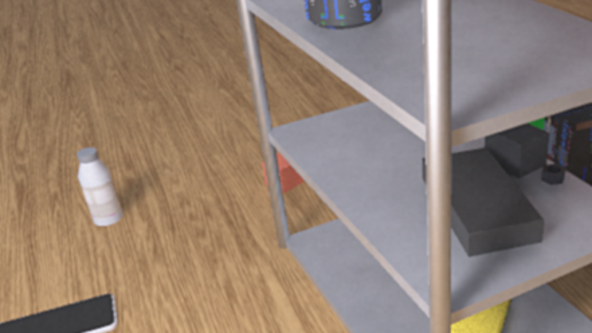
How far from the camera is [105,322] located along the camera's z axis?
969 mm

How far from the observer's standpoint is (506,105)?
1.790 feet

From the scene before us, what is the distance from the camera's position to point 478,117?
53.3 cm

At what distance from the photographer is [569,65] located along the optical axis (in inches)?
23.70

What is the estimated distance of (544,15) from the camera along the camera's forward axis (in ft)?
2.37

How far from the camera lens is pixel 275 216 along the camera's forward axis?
3.441 feet

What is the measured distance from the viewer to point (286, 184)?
3.992ft
